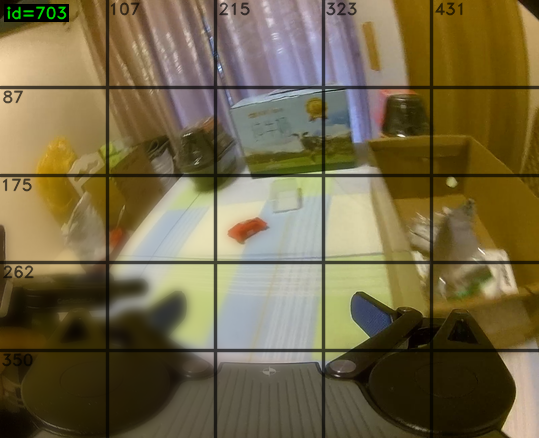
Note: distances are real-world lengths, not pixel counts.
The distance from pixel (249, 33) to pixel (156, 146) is 93 cm.
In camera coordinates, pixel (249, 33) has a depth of 112 cm.
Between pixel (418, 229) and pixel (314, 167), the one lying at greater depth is pixel (314, 167).
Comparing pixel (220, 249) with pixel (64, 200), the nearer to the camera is pixel (220, 249).
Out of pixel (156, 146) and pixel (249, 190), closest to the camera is pixel (249, 190).
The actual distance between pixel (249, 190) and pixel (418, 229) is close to 40 cm.
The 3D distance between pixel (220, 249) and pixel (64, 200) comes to 140 cm.
